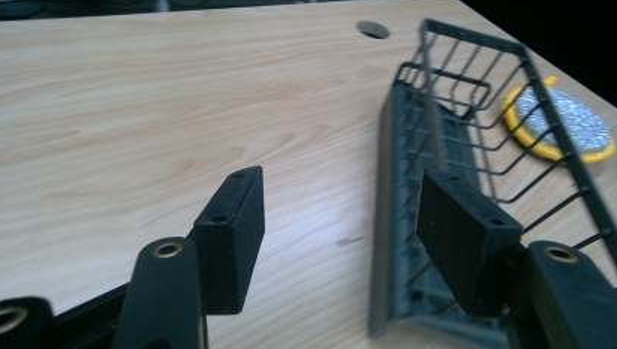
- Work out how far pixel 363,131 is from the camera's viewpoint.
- That's 32.7 cm.
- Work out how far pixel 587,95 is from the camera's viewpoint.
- That's 45.9 cm.
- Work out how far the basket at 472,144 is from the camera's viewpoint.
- That's 30.5 cm.
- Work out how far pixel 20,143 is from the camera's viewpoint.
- That's 24.4 cm.
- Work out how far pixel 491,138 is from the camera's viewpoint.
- That's 35.5 cm.
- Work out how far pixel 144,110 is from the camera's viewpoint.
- That's 28.8 cm.
